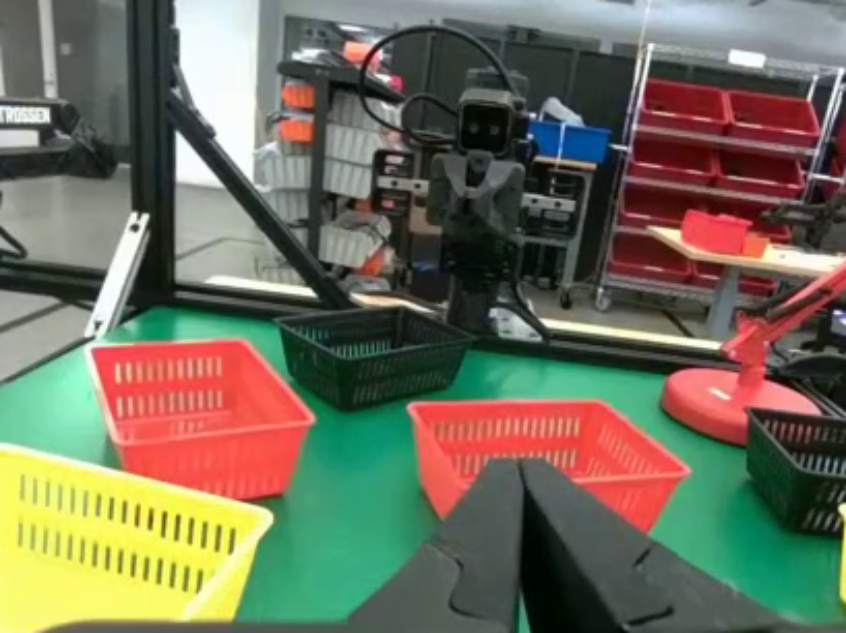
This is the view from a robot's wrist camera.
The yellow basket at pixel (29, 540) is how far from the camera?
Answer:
12.7 inches
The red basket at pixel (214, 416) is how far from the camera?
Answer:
19.6 inches
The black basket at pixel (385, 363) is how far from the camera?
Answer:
21.6 inches
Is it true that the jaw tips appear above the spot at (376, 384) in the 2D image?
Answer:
no
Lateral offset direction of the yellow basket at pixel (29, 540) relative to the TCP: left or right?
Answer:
left
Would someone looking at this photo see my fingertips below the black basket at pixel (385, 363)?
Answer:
yes
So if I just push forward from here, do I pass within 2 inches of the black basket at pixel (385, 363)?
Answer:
no
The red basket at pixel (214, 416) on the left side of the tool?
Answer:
yes
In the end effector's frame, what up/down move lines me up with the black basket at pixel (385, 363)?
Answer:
5.2 inches down
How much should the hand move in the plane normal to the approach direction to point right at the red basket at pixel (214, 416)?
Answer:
7.3 inches left, 6.0 inches down
